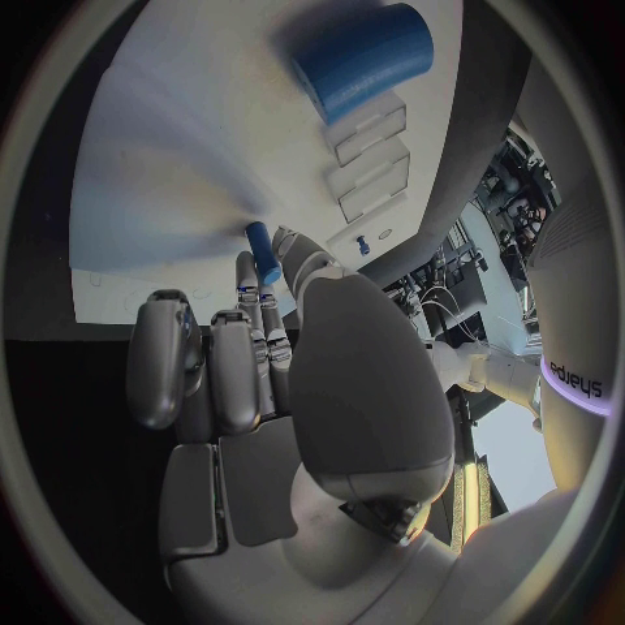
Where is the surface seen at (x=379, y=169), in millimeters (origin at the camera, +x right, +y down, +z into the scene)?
(56, -89, 114)

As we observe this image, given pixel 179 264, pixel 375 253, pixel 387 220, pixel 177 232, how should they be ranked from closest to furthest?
pixel 177 232, pixel 179 264, pixel 387 220, pixel 375 253

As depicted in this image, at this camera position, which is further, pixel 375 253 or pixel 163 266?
pixel 375 253

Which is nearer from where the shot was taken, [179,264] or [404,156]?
[404,156]

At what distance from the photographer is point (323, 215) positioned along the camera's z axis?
0.168m

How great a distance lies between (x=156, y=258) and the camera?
0.112m

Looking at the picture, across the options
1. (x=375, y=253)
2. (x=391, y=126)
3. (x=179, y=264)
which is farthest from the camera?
(x=375, y=253)

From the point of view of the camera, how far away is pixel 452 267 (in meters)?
1.203

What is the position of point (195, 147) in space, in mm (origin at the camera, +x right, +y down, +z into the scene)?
(-61, -72, 68)

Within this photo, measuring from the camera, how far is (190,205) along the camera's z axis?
9.5 cm

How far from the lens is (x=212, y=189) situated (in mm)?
95

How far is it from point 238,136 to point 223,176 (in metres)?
0.025

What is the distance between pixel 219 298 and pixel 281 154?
0.174 m

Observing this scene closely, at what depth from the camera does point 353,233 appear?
0.674 feet

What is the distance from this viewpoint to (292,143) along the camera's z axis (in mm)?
92

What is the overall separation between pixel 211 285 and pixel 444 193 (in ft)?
1.201

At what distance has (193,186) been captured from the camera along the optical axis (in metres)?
0.086

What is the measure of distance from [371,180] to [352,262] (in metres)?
0.173

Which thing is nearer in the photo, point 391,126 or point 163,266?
point 391,126

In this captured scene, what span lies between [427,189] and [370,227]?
3.93 inches

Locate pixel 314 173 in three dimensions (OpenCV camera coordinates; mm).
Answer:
(5, -86, 119)

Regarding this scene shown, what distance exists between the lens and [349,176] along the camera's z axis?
116mm

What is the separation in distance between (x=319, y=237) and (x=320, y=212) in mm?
38
